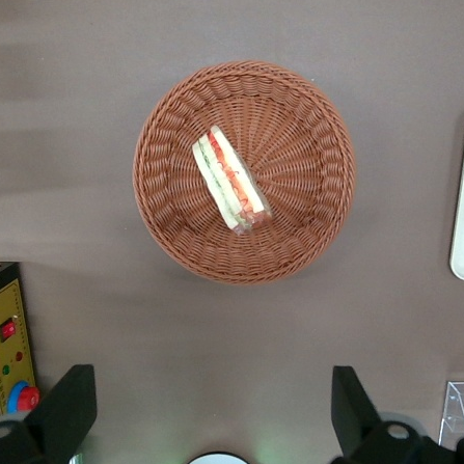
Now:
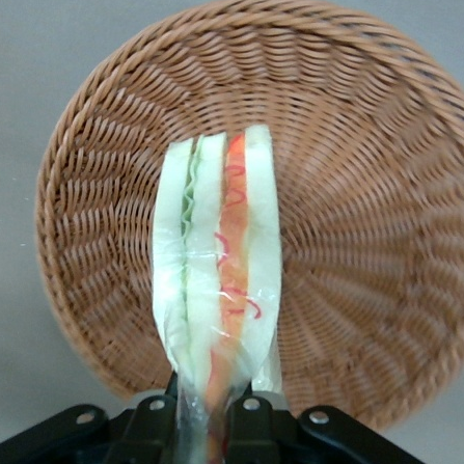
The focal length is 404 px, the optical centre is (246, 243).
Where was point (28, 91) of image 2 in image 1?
[104, 149]
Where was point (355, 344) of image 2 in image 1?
[309, 209]
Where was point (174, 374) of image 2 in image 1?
on the gripper
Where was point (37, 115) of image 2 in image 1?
[113, 159]
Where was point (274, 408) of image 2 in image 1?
on the gripper
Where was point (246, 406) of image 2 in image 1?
on the gripper
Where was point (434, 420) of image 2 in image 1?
[367, 236]
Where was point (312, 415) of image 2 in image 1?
on the gripper
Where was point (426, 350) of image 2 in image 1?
[337, 193]
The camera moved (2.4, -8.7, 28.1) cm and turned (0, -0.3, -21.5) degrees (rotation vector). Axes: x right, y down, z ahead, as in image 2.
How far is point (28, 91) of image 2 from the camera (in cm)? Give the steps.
In image 1: (104, 149)
Lens distortion: small
Without the rotation = (104, 149) rotated by (0, 0.3, 21.5) degrees = (151, 104)
Disparity in x = 151 - 28 = 123 px
Pixels from centre = 151 - 246 = -95 px
Depth = (focal length × move right - pixels from centre × move ahead) / disparity = (404 × 2.4 - (-95) × 28.1) / 123 = (969.6 - (-2669.5)) / 123 = 3639.1 / 123 = 29.6 cm
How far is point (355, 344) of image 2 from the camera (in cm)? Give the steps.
In image 1: (309, 209)
Lens distortion: small
Without the rotation = (309, 209) rotated by (0, 0.3, 21.5) degrees = (319, 235)
Disparity in y = 235 - 344 = -109 px
Pixels from centre = 235 - 243 = -8 px
Depth = (focal length × move down - pixels from centre × move ahead) / disparity = (404 × (-8.7) - (-8) × 28.1) / (-109) = (-3514.8 - (-224.8)) / (-109) = -3290 / (-109) = 30.2 cm
